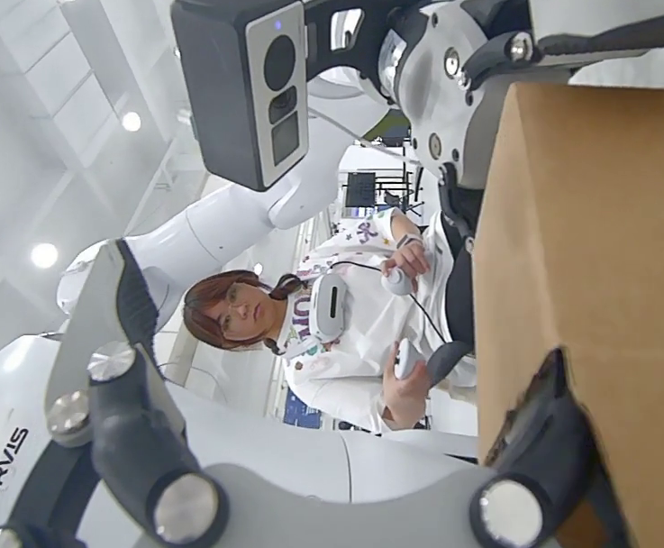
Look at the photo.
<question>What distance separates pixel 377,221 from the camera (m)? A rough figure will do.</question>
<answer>I'd say 1.14 m.</answer>
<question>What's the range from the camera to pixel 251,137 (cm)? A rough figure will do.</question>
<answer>Estimated at 14 cm.</answer>
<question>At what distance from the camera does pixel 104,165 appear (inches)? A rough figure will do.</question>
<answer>I'd say 196 in.</answer>
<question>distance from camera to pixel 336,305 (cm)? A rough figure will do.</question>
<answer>104 cm.</answer>
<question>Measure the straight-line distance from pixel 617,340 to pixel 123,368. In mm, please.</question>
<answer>They're about 87 mm apart.</answer>
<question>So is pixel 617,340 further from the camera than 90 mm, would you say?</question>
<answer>No</answer>
